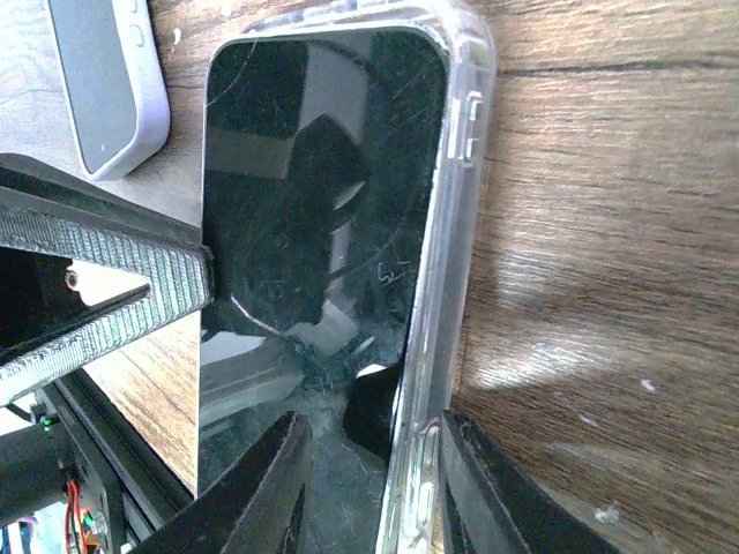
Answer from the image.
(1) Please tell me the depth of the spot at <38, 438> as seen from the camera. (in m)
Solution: 0.332 m
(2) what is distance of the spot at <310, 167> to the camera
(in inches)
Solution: 3.6 in
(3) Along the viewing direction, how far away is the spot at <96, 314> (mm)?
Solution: 114 mm
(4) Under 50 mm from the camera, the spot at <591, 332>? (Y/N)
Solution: N
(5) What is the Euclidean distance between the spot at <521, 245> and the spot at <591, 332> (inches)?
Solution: 0.8 in
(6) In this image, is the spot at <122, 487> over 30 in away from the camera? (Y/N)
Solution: N
